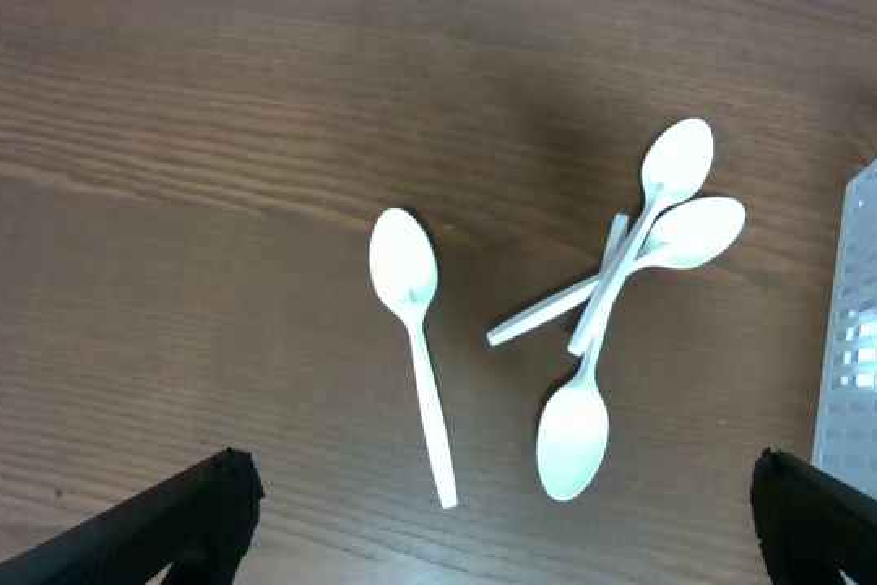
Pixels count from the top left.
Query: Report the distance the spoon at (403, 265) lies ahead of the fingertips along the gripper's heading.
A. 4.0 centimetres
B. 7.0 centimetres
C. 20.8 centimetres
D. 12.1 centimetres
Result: C. 20.8 centimetres
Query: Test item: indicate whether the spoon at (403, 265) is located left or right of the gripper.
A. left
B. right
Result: A. left
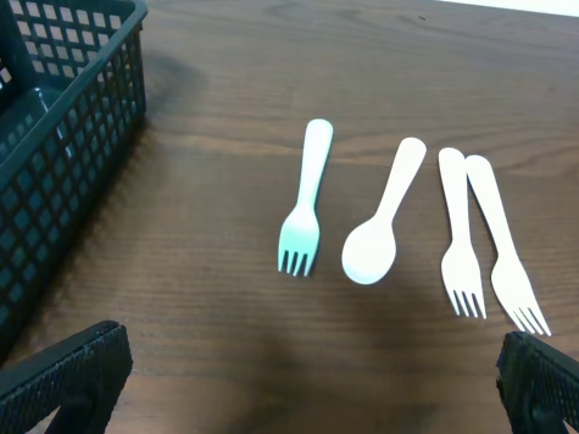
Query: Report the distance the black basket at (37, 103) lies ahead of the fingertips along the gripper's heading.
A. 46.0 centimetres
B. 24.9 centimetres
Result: B. 24.9 centimetres
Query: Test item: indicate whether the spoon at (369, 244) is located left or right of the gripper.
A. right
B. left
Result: A. right
